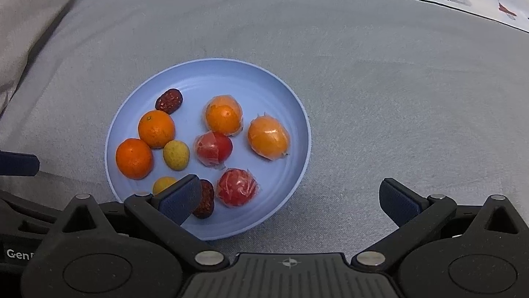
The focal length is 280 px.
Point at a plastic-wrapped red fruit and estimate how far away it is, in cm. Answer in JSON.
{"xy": [237, 186], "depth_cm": 21.4}
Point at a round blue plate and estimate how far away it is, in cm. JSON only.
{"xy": [259, 91], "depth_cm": 30.0}
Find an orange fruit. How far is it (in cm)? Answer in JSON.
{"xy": [155, 125], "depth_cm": 23.9}
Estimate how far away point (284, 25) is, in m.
0.395
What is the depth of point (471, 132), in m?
0.298
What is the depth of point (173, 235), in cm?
6.6
